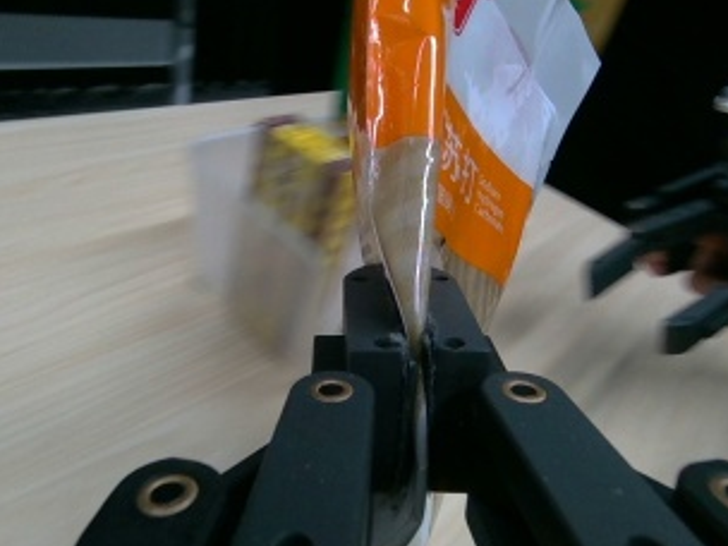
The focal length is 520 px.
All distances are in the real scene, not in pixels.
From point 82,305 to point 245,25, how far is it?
6.124 feet

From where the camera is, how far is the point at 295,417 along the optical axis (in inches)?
2.55

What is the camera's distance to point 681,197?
0.312 m

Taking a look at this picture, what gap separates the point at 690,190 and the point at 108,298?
1.149ft

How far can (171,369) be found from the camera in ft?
0.901

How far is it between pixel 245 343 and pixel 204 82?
73.54 inches

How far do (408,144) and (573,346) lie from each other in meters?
0.349

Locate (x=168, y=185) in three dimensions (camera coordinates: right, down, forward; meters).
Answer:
(-0.159, -0.071, 0.418)

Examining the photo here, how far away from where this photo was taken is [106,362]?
26.7 cm

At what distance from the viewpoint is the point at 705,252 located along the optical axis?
0.316 metres

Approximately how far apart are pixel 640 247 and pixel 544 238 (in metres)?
0.230

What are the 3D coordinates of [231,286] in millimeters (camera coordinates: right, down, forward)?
(-76, 8, 296)

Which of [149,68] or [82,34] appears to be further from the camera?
[149,68]

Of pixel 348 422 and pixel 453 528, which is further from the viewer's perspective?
pixel 453 528

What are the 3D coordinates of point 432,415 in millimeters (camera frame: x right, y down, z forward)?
(11, 22, 81)

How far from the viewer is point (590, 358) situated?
1.284ft

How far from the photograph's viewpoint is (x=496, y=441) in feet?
0.219

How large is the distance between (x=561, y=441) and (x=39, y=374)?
265 millimetres

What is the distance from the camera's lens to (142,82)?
1.882m

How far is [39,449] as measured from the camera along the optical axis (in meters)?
0.222

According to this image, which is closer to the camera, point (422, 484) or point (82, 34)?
point (422, 484)

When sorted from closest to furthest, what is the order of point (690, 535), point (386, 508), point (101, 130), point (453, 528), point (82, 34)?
point (690, 535), point (386, 508), point (453, 528), point (101, 130), point (82, 34)

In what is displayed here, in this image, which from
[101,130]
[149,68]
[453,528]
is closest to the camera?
[453,528]
